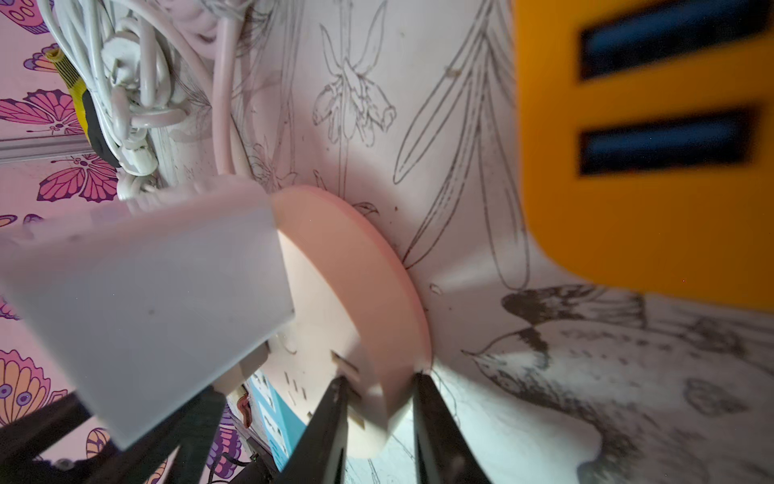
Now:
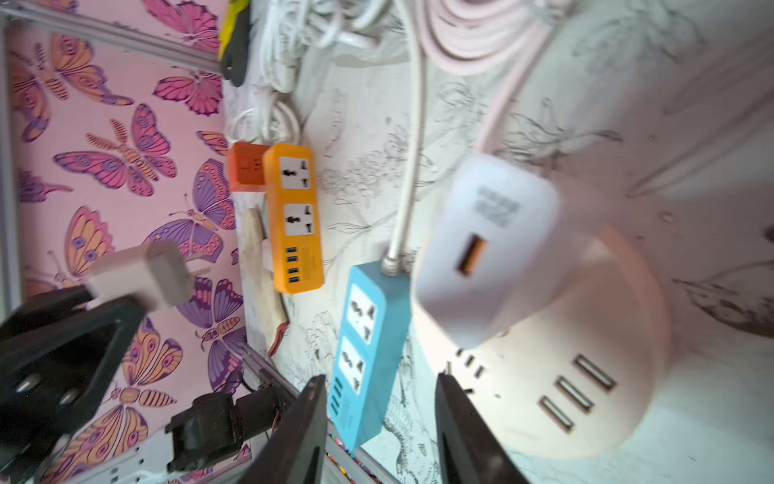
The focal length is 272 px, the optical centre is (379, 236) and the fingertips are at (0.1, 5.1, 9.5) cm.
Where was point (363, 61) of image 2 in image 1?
[188, 135]
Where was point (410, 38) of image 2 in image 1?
[209, 110]
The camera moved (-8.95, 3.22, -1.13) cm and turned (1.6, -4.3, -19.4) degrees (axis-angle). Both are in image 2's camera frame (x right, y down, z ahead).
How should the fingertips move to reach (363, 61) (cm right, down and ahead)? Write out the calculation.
Match in image 1: (188, 135)
Lens distortion: small
With the camera's turn undone = (188, 135) rotated by (-1.6, 4.3, 19.4) degrees = (259, 96)
Shift in x = 259 - 363 = -104 px
Pixels from centre = 259 - 379 = -120 px
Depth = (focal length * move right - pixels from centre * move ahead) / shift = (272 * (-8.95) - (-120) * (-1.13)) / (-104) = (-2434.4 - 135.6) / (-104) = -2570 / (-104) = 24.7 cm
Right of the camera: about -1.5 cm
Down from the camera: about -14.9 cm
Offset = (right, down, depth) - fingertips = (-1.5, -14.9, 24.7) - (0.1, 5.1, 9.5) = (-1.6, -20.0, 15.2) cm
Between the fingers? no
